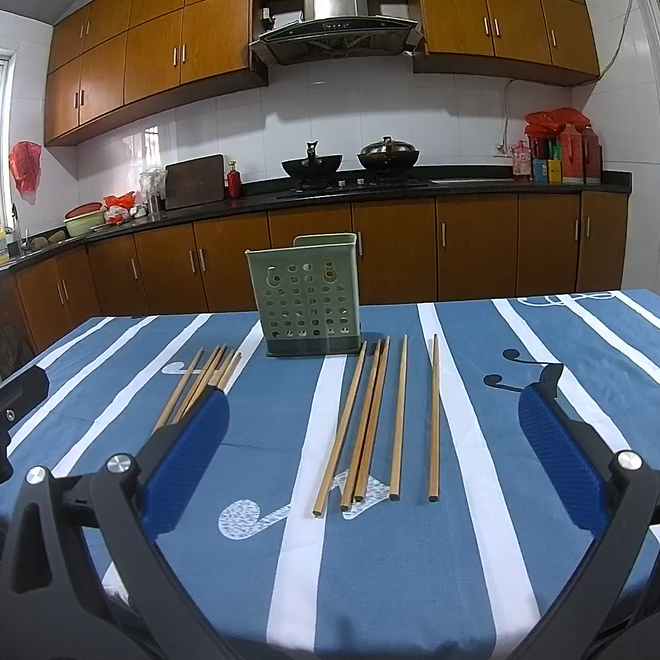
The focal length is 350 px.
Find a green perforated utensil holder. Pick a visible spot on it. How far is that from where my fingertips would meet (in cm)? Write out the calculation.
Where the fingertips would meet: pixel (378, 388), depth ≈ 12.9 cm
Green perforated utensil holder: pixel (306, 284), depth ≈ 41.1 cm
Ahead = object depth - fingertip depth = 41.1 - 12.9 = 28.2 cm
Right of the fingertips ≈ -8.4 cm
Down from the fingertips ≈ -4.6 cm
Distance = √(ahead² + right² + down²) = √(28.2² + (-8.4)² + (-4.6)²) = 29.8 cm
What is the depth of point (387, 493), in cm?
23.1
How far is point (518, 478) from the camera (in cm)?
22.8
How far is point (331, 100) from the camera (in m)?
1.85
